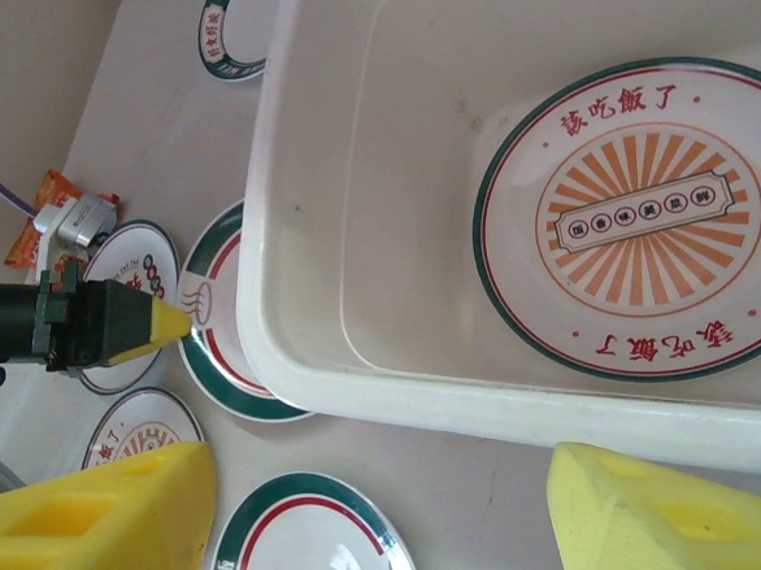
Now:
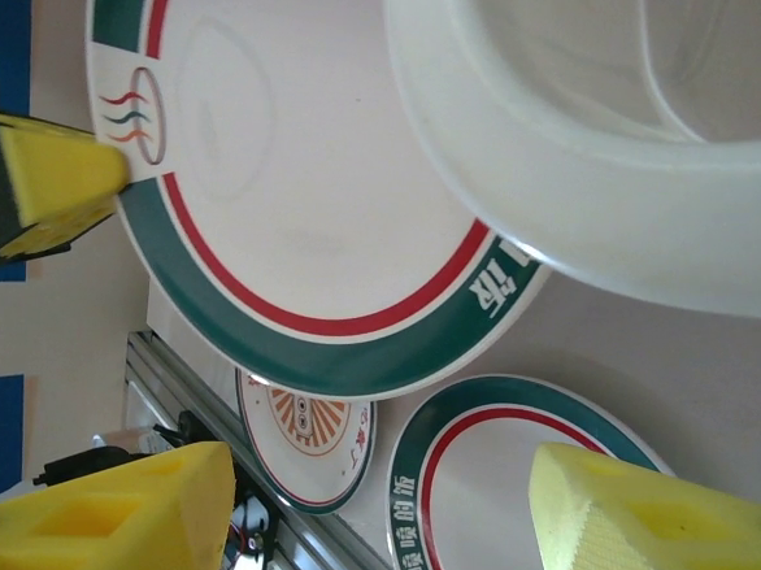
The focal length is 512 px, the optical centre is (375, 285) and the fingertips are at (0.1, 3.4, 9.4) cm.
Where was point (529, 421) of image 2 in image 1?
[325, 506]
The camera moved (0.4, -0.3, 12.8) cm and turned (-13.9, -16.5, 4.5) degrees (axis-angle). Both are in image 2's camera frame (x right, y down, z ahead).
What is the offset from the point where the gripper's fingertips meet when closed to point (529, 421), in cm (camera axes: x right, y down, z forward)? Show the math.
Same point in image 1: (325, 506)
Lens distortion: small
Corrected for the turn = (325, 506) rotated by (13.9, 16.5, -4.5) degrees = (485, 369)
Disparity in y = 369 − 421 = -52 px
Pixels from centre = 369 − 285 = 84 px
Depth = (focal length × move down − pixels from centre × move ahead) ÷ disparity = (512 × (-0.3) − 84 × 12.8) ÷ (-52) = (-153.6 − 1075.2) ÷ (-52) = -1228.8 ÷ (-52) = 23.6 cm
Right of the camera = (x − centre x) × depth ÷ focal length = (529 − 375) × 23.6 ÷ 512 = 7.1 cm
Down from the camera = (y − centre y) × depth ÷ focal length = (421 − 285) × 23.6 ÷ 512 = 6.3 cm
Offset = (right, down, depth) − fingertips = (7.1, 6.3, 23.6) − (0.1, 3.4, 9.4) = (7.0, 2.9, 14.2) cm
Between the fingers? no
